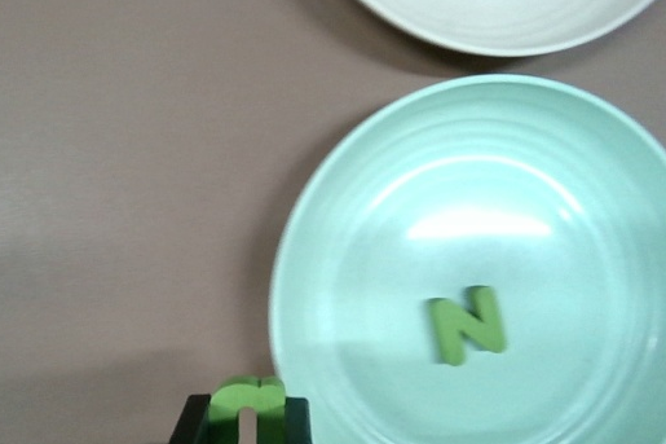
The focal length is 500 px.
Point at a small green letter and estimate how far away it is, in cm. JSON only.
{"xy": [453, 322], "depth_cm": 22.5}
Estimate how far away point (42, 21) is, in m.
0.216
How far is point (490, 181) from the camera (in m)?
0.234
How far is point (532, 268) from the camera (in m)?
0.237
